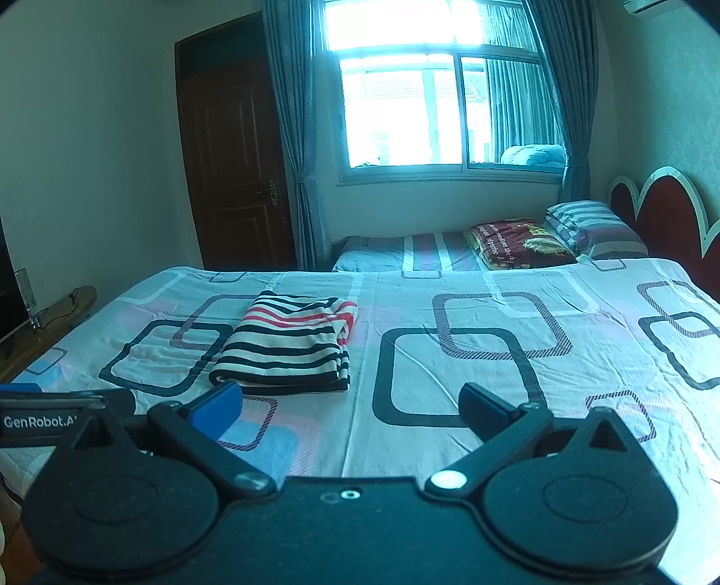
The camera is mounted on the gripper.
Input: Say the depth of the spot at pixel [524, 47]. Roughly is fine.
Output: 1.6 m.
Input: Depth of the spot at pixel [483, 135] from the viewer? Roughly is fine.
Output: 2.5 m.
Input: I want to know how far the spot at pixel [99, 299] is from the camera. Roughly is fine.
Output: 1.6 m.
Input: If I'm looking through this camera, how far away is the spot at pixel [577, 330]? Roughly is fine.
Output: 0.6 m.
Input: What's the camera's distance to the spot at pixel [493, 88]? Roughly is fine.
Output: 2.3 m.
